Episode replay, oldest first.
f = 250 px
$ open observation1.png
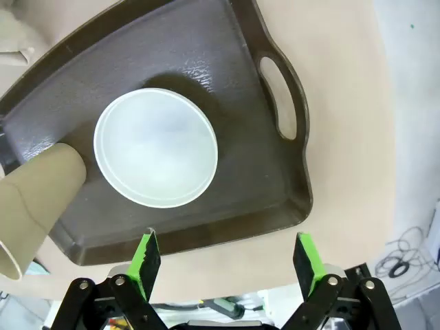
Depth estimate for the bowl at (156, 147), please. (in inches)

I'd say 10.2 in.

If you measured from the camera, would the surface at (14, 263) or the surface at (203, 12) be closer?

The surface at (14, 263) sits closer.

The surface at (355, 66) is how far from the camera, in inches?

Depth: 8.5 in.

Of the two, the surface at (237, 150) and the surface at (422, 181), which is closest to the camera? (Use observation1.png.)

Going with the surface at (237, 150).

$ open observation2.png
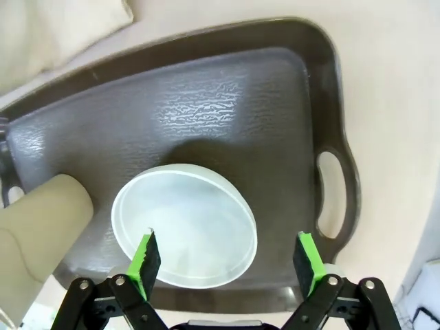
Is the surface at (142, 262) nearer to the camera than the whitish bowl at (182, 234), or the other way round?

The closer one is the surface at (142, 262).

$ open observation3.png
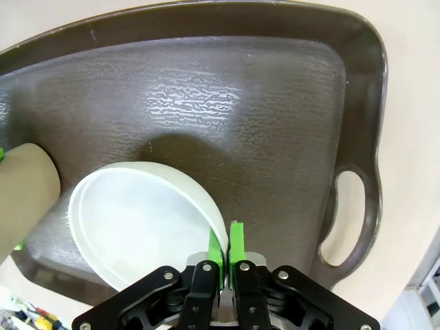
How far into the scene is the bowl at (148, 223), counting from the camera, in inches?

The depth is 6.7 in.

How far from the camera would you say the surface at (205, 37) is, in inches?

About 5.5 in from the camera.

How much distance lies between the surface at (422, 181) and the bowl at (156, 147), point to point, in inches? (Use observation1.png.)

Somewhere around 68.2 in.

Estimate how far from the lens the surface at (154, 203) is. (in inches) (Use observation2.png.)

Depth: 8.7 in.

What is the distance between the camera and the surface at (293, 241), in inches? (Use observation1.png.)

It's about 13.1 in away.

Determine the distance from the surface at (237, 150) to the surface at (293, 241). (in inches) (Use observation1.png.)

It comes to 6.3 in.

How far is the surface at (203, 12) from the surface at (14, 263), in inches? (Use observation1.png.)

Close to 10.8 in.

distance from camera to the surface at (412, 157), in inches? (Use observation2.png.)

Its depth is about 7.3 in.

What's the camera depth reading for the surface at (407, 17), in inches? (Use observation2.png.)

Roughly 5.3 in from the viewpoint.

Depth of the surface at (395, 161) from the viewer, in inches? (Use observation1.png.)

10.4 in, roughly.

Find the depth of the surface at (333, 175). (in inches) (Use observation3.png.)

I'd estimate 6.7 in.

